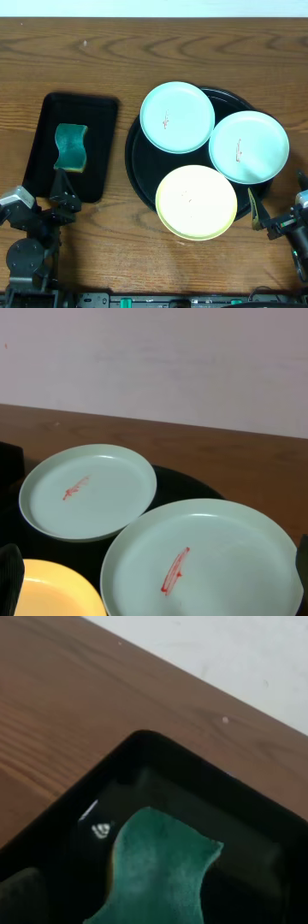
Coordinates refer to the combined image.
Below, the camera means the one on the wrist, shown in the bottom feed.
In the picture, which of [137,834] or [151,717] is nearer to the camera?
[137,834]

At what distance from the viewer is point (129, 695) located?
0.495 meters

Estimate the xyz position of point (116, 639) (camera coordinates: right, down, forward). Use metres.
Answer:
(-0.053, -0.188, 0.599)

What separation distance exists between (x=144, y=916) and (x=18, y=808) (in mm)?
126

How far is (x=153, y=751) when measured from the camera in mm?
374

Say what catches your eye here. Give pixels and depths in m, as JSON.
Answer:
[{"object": "green sponge", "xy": [150, 896], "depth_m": 0.260}]

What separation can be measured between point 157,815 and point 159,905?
0.073m

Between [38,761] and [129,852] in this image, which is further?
[38,761]

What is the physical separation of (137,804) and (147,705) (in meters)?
0.170

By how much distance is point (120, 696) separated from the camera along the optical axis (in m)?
0.485

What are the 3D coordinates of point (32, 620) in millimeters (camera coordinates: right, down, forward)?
(-154, -193, 546)

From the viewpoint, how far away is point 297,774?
1.652ft

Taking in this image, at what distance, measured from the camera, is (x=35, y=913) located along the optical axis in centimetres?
9.8

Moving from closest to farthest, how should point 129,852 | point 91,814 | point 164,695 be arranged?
point 129,852
point 91,814
point 164,695

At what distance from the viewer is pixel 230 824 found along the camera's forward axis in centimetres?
37.1

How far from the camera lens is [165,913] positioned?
0.834 ft

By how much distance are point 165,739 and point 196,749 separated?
99mm

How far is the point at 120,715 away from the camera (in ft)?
1.492
